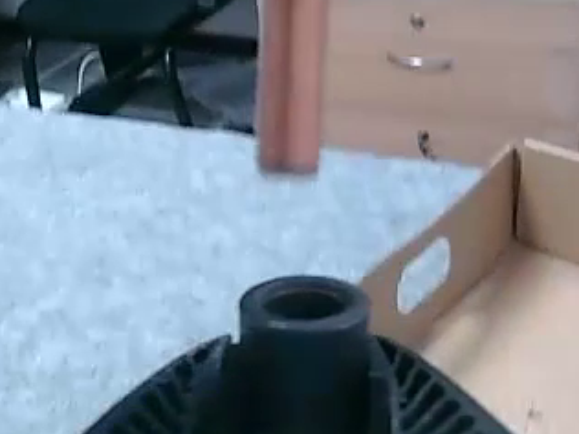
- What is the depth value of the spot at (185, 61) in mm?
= 2174
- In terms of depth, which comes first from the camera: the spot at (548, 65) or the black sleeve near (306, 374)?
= black sleeve near (306, 374)
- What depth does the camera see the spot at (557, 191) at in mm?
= 441
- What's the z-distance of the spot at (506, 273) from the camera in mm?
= 434
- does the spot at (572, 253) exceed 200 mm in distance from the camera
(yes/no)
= Yes
